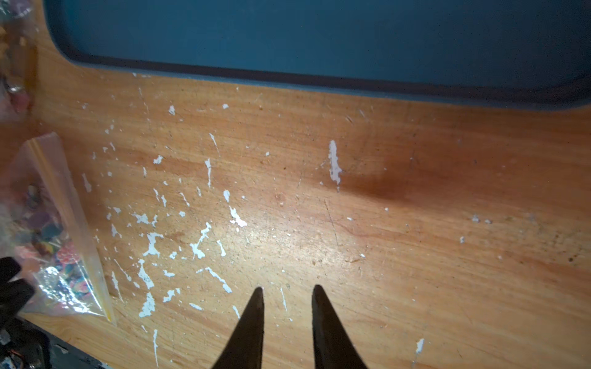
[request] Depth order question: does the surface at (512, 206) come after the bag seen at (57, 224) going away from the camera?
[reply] no
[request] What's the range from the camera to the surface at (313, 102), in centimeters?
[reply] The surface at (313, 102) sits about 14.2 centimeters away.
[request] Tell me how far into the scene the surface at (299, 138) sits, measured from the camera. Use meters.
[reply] Depth: 0.149 meters.
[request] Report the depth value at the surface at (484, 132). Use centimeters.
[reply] Looks like 11.9 centimeters.
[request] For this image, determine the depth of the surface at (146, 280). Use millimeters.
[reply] About 220 millimeters from the camera.
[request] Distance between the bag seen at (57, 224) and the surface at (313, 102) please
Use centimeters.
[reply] Close to 28.9 centimeters.
